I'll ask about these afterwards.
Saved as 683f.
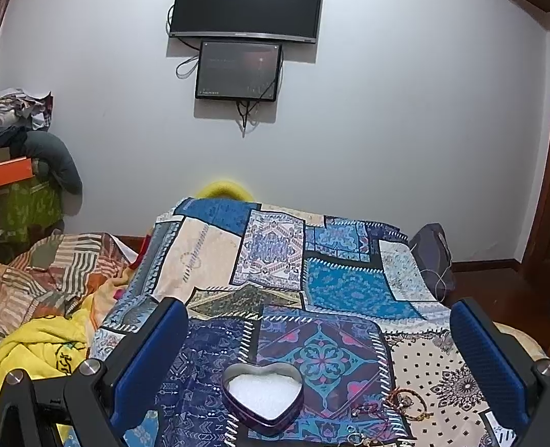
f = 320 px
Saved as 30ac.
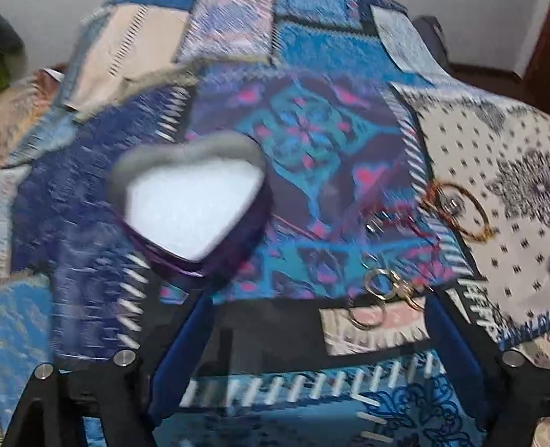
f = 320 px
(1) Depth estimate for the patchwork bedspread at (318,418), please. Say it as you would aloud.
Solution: Twelve centimetres
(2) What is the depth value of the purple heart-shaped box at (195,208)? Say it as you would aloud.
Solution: Seventeen centimetres
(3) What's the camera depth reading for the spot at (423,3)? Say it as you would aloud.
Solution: One hundred twenty centimetres
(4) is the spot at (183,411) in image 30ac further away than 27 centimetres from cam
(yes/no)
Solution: No
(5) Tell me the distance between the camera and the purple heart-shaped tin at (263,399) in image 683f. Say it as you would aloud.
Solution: Thirty-three centimetres
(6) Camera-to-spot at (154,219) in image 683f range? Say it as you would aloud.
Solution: One hundred sixty-seven centimetres
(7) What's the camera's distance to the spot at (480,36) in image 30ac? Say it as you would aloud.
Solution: One hundred thirty-four centimetres
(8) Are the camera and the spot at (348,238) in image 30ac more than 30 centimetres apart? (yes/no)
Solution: No
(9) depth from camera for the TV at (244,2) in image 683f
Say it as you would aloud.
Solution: One hundred twenty-four centimetres
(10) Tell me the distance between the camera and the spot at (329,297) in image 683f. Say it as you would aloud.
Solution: Sixty-eight centimetres
